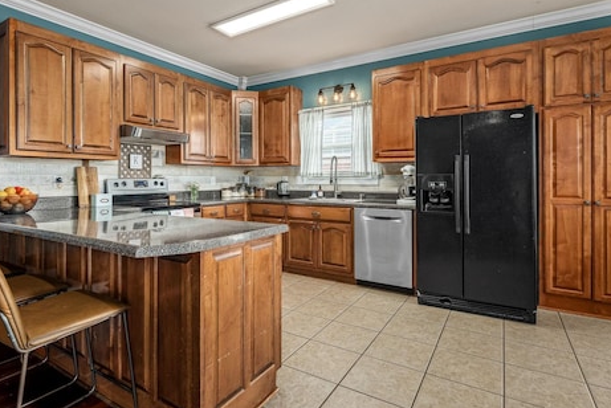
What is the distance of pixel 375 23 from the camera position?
11.3 ft

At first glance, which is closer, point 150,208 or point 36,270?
point 36,270

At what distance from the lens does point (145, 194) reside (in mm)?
3868

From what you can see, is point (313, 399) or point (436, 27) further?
point (436, 27)

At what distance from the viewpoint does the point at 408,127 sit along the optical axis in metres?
3.76

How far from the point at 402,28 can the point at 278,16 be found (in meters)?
1.31

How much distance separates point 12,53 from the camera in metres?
2.47

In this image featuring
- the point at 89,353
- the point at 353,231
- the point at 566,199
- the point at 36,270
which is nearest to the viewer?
the point at 89,353

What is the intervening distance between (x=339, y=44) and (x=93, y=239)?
3.47m

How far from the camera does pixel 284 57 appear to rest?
4.37 meters

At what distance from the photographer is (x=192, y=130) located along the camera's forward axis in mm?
4184

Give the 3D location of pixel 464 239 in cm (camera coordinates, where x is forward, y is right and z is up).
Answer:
(324, 138, -30)

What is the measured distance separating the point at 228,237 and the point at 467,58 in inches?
120

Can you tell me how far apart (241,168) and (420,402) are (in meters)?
4.16

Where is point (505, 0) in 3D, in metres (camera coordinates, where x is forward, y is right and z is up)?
(3.10, 1.71, 1.77)

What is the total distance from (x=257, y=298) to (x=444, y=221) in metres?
2.15

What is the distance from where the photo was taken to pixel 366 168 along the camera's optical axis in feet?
14.6

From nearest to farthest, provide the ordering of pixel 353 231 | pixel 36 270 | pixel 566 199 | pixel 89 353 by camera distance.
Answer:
pixel 89 353
pixel 36 270
pixel 566 199
pixel 353 231

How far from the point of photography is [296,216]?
4.24 metres

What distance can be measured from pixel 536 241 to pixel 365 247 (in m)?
1.48

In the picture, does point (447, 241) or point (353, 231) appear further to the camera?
point (353, 231)

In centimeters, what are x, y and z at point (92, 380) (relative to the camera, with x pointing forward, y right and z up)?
(185, -114, -94)

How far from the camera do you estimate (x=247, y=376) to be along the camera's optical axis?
1741 mm
